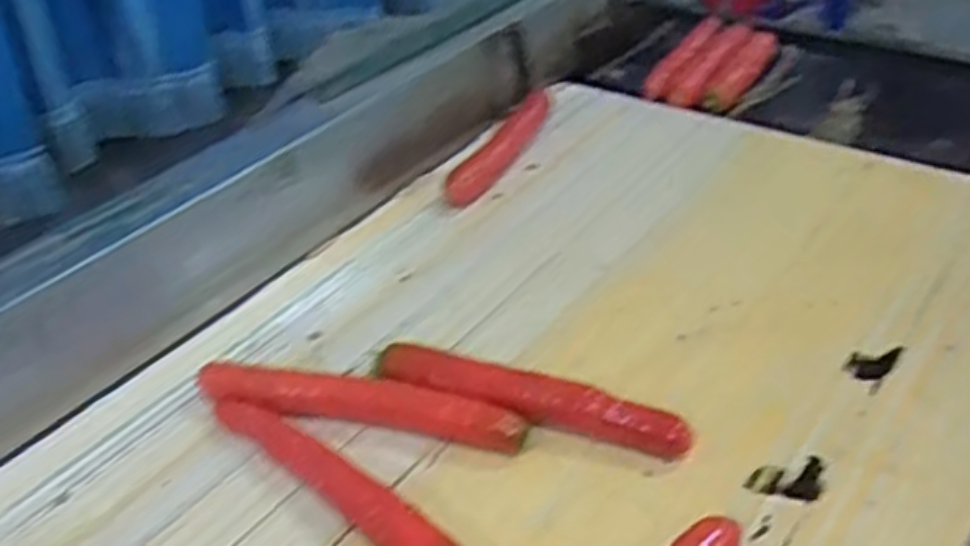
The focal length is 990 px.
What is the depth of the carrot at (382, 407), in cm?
73.4
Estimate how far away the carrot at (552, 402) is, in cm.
72.4
